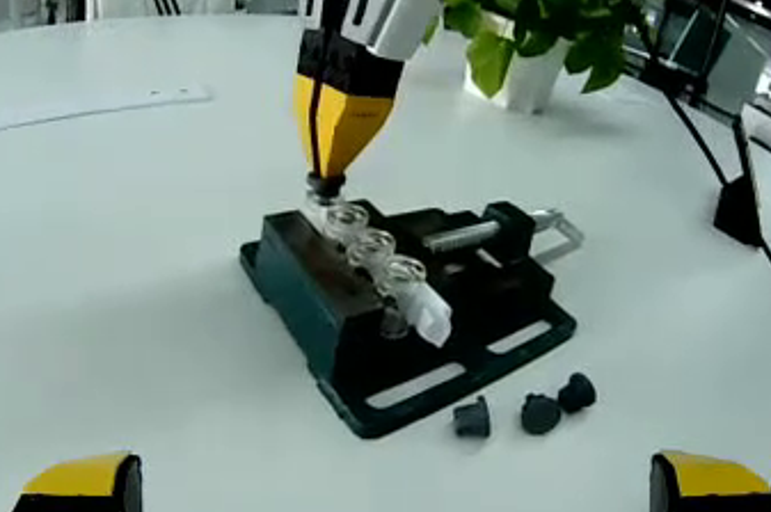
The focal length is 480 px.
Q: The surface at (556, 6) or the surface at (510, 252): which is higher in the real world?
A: surface at (556, 6)
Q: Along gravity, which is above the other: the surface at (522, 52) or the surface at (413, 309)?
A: surface at (522, 52)
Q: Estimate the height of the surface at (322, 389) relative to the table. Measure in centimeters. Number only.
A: 0.0
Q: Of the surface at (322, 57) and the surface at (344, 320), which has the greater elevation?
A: surface at (322, 57)
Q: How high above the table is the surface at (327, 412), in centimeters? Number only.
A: 0.0
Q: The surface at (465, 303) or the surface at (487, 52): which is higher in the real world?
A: surface at (487, 52)
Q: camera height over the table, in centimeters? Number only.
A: 16.6
